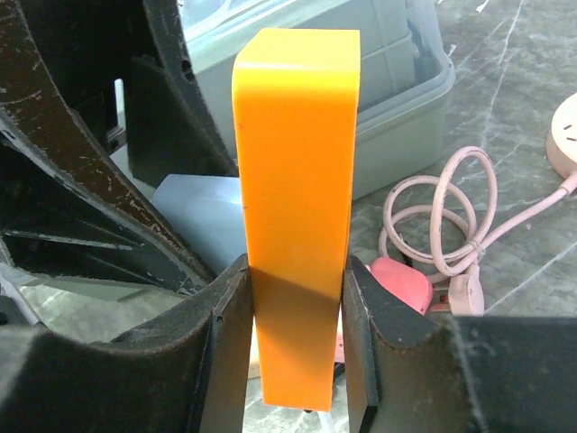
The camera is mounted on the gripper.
> distance camera the spot at (472, 54)
Use millimeters.
The depth of the spot at (472, 54) is 438 millimeters.
> distance camera the spot at (107, 103)
Use millimeters.
The depth of the spot at (107, 103) is 168 millimeters.
> distance camera the spot at (482, 124)
Use millimeters.
The depth of the spot at (482, 124) is 387 millimeters.
